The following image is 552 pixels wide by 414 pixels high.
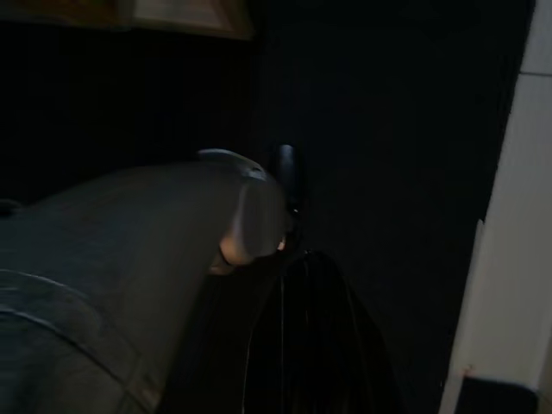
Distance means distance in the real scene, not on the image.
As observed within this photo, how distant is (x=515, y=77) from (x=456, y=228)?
28.3 cm

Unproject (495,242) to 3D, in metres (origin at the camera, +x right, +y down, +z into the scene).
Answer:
(0.403, 0.073, 0.639)

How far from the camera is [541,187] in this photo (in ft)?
2.032

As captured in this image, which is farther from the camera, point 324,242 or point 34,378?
point 324,242

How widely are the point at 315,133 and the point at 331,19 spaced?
20.3cm

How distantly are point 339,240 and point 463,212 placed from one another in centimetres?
23.2

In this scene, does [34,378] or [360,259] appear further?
[360,259]

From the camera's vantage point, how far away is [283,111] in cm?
64.8

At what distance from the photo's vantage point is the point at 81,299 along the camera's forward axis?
0.110 m

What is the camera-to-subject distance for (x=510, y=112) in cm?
61.8

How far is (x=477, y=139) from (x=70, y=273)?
687 mm

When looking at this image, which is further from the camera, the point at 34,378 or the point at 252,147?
the point at 252,147

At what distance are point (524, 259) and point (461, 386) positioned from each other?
26.8 centimetres

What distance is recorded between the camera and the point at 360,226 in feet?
2.160

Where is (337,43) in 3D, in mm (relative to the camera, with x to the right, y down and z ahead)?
(111, -289, 631)

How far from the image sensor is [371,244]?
658 millimetres

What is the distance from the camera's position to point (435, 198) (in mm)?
644

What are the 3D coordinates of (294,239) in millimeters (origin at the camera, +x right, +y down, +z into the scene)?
(35, 69, 664)

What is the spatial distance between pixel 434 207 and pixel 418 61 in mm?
266

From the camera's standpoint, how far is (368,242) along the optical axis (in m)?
0.659

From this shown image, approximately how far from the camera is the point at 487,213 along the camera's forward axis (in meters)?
0.637
